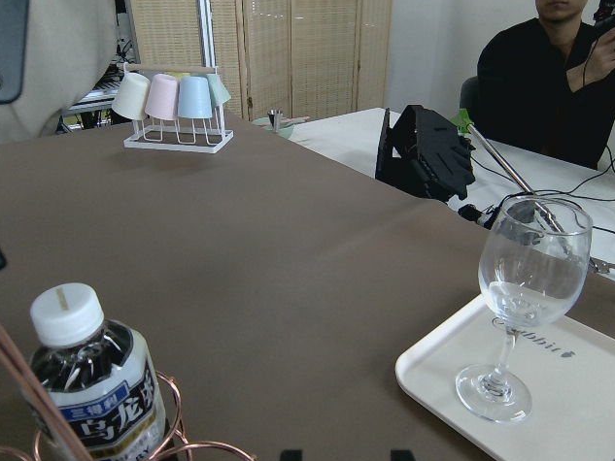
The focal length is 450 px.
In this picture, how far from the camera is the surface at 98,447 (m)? 0.237 m
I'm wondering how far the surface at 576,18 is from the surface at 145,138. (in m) 1.296 m
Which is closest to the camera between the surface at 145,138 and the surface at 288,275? The surface at 288,275
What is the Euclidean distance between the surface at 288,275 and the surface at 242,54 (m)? 1.398 m
